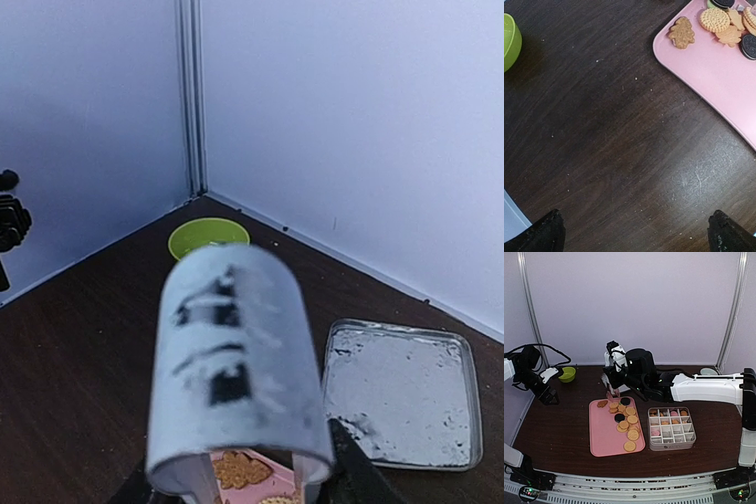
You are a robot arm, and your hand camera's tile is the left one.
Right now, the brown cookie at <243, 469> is 0.26 m from the gripper tips.
